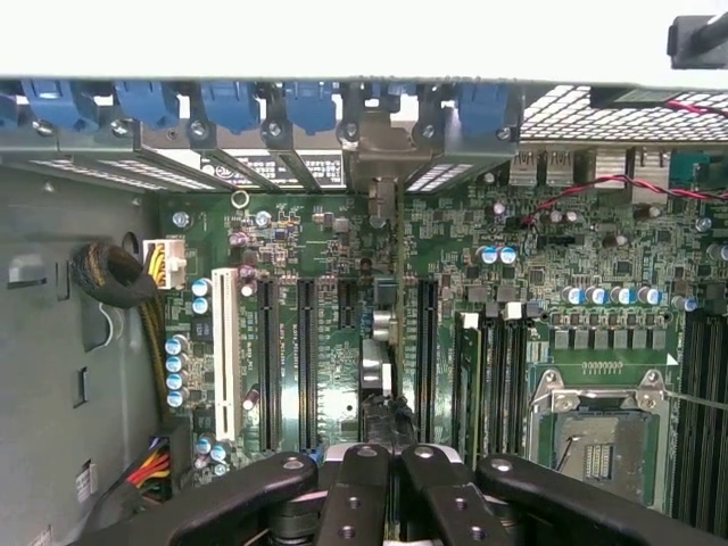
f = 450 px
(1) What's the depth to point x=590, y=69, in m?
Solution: About 0.078 m.
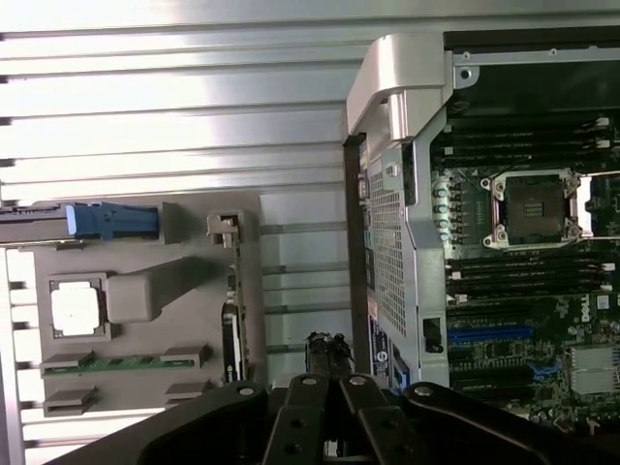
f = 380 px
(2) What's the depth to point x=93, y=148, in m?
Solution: About 0.370 m.
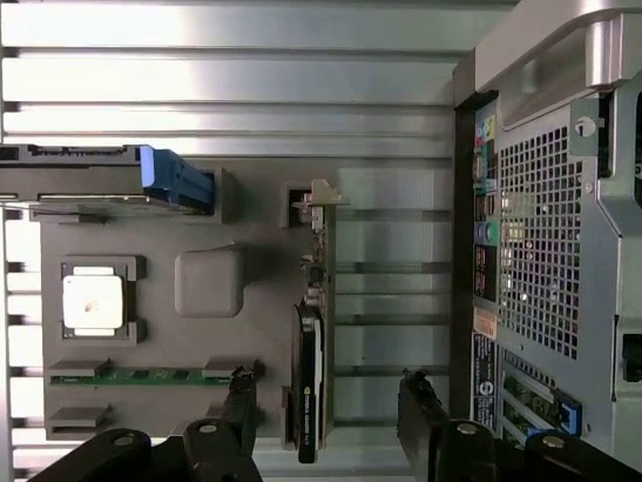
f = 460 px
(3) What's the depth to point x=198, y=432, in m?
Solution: About 0.099 m.
